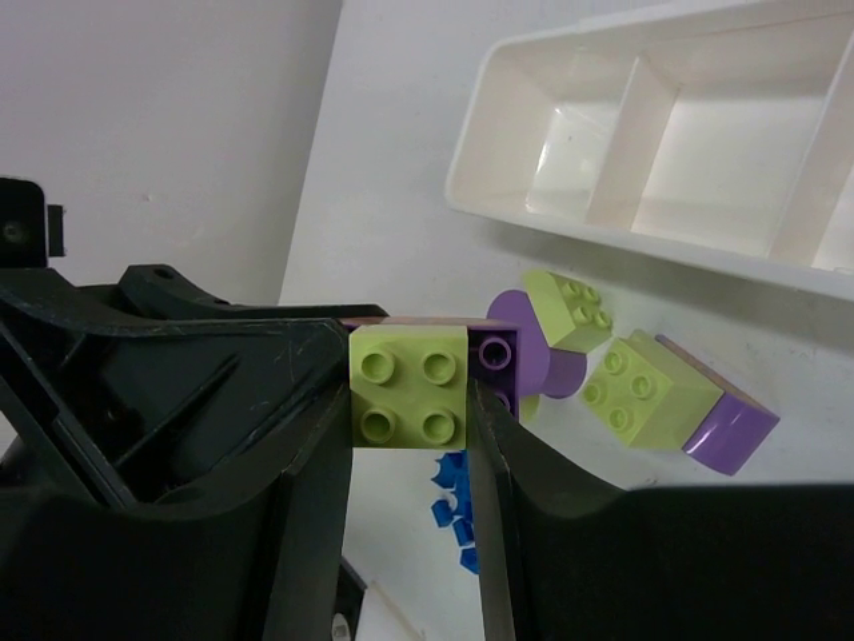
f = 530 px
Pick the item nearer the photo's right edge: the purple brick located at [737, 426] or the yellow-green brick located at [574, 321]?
The purple brick

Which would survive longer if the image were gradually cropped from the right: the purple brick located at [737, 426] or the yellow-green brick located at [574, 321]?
The yellow-green brick

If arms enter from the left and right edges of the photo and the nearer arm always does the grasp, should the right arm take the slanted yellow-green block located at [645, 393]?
Yes

